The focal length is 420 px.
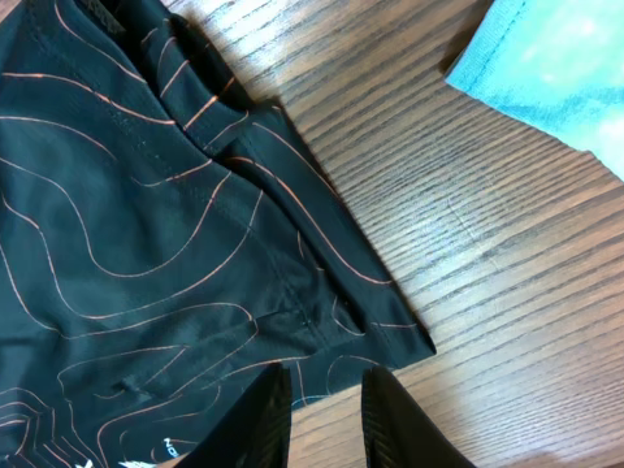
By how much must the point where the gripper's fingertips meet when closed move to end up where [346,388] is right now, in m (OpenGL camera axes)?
(0.015, -0.045, -0.123)

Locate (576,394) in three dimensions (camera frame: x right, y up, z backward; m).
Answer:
(0.142, -0.086, -0.220)

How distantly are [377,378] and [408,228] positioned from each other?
9.8 centimetres

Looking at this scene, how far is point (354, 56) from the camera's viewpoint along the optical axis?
140 millimetres

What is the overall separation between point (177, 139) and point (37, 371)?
151 mm

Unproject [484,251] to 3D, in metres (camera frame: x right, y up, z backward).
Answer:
(0.073, -0.007, -0.177)

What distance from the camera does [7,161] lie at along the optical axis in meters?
0.157

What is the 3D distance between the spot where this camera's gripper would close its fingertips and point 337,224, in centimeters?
8.5

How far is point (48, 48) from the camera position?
139 mm

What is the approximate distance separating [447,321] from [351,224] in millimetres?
71

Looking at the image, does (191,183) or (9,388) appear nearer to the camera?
(191,183)

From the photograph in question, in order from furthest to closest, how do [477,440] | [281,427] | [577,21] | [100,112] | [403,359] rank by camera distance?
1. [477,440]
2. [403,359]
3. [100,112]
4. [577,21]
5. [281,427]

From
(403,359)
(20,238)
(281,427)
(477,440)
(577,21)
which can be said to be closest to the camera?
(281,427)

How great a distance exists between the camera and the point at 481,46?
133mm

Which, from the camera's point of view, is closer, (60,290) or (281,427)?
(281,427)

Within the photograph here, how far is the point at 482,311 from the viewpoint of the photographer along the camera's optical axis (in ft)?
0.633

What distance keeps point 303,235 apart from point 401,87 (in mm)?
68

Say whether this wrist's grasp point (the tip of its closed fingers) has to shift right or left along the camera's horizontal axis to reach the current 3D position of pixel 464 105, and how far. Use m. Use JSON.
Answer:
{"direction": "right", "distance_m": 0.051}

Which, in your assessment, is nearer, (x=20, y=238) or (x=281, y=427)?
(x=281, y=427)

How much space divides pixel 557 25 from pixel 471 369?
15.9 centimetres

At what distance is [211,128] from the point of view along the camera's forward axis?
15.0 centimetres

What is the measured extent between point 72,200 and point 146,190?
0.098ft

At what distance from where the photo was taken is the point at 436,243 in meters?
0.176

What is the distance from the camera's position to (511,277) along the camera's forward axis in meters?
0.183

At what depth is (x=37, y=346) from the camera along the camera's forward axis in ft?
0.676

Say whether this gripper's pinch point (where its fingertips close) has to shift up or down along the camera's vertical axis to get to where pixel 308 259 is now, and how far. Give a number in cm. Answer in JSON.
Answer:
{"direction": "up", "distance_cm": 2.4}

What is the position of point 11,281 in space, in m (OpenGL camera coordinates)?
(-0.131, -0.021, -0.187)
